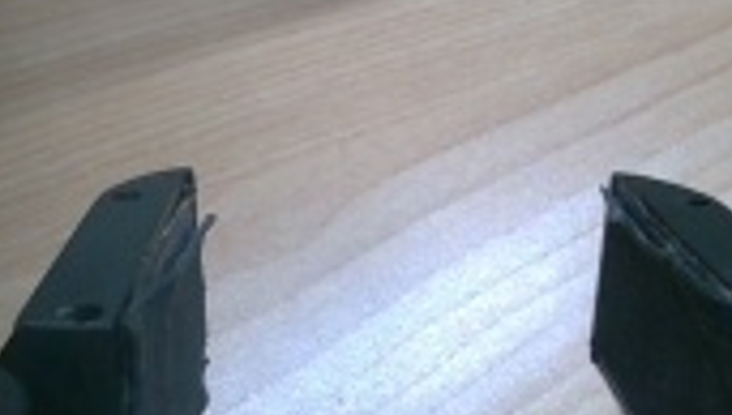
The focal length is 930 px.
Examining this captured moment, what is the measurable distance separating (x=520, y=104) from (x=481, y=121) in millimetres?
11

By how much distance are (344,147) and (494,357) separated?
0.053 metres

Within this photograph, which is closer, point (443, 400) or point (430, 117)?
point (443, 400)

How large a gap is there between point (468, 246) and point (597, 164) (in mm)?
40

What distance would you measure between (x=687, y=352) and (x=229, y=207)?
0.107 m

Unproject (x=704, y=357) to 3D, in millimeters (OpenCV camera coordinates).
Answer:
(31, 14, 86)

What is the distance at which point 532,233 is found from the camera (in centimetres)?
19.1

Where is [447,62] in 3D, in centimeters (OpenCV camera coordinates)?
(1.8, -3.3, 21.3)

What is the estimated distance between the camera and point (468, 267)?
182mm

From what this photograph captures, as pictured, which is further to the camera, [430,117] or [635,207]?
[430,117]

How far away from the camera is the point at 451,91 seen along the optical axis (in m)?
0.208

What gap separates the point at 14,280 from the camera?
160 millimetres

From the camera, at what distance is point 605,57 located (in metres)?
0.226

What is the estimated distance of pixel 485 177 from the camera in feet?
0.644

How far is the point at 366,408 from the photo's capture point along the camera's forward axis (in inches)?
6.32

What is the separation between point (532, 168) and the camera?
20.1cm

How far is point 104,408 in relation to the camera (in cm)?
7.8

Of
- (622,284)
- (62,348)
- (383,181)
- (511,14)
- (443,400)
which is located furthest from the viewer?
(511,14)

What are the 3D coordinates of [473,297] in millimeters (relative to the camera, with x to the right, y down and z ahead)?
(20, 17, 179)

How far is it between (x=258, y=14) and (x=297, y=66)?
0.65 inches

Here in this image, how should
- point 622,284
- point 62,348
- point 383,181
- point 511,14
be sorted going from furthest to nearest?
point 511,14 → point 383,181 → point 622,284 → point 62,348

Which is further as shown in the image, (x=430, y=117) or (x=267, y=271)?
(x=430, y=117)

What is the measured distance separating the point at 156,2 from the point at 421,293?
88 mm
